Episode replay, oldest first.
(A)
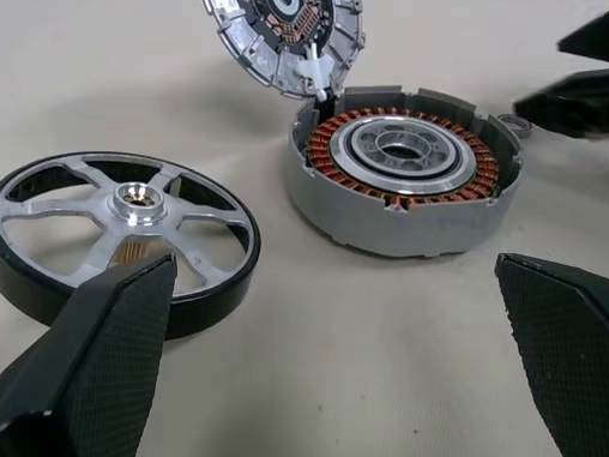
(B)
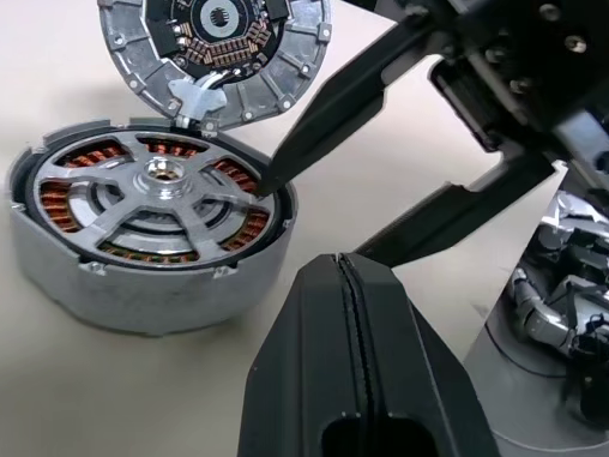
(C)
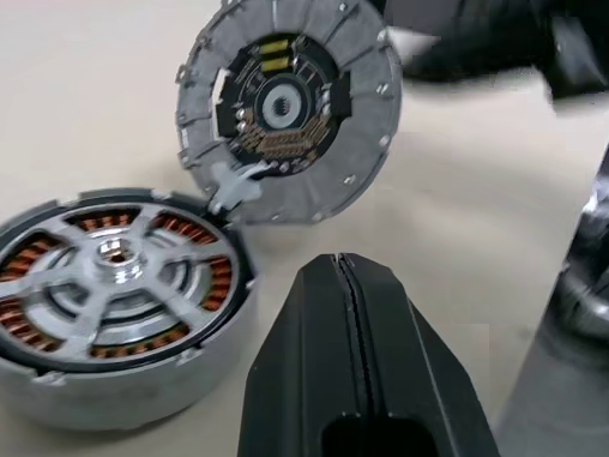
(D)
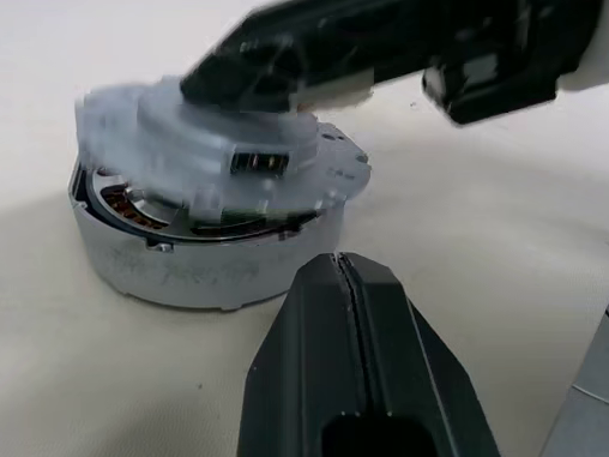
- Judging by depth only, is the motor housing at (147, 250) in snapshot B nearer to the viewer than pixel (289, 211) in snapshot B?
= Yes
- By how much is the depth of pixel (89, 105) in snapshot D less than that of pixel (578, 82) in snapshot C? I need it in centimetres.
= 4.0
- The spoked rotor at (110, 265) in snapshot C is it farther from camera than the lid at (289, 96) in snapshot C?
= No
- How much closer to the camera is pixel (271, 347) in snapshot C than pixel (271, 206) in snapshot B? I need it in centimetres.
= 9.3
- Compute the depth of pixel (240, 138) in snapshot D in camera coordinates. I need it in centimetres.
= 12.1
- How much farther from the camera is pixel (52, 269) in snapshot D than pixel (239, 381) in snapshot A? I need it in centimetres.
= 2.5
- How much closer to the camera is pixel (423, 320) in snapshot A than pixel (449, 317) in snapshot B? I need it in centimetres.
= 2.4
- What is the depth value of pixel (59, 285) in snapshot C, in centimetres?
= 14.1
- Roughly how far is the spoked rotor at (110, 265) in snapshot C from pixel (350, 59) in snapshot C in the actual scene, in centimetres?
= 11.1
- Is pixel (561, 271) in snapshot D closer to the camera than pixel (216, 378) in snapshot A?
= No
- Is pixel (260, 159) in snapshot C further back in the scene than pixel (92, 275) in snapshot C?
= Yes
